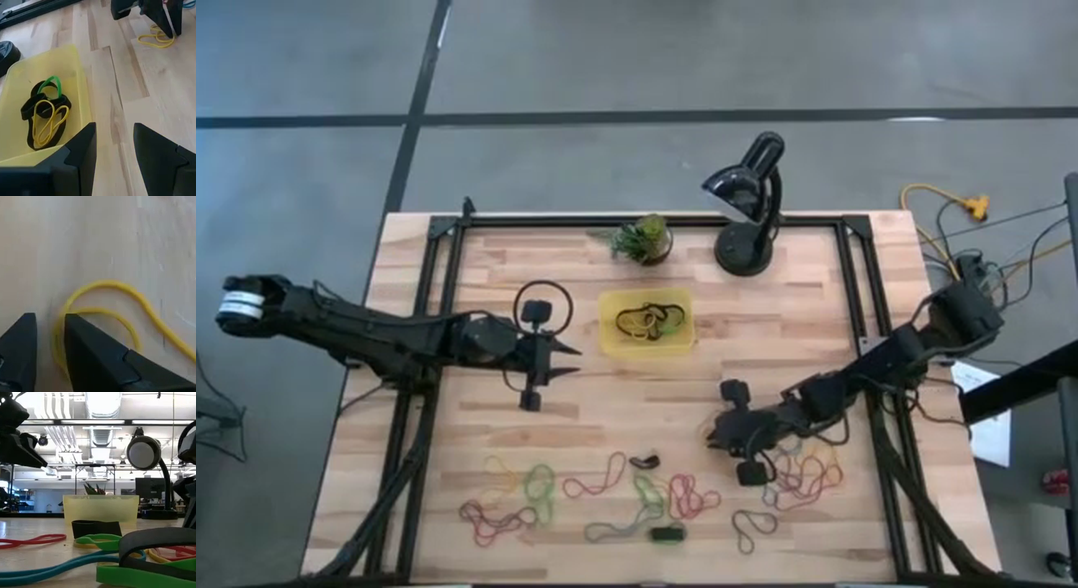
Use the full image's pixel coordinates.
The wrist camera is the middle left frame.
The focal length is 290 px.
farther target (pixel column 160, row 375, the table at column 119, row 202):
the table at column 119, row 202
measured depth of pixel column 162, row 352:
11.7cm
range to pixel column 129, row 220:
13.5cm
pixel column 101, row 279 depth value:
12.3cm
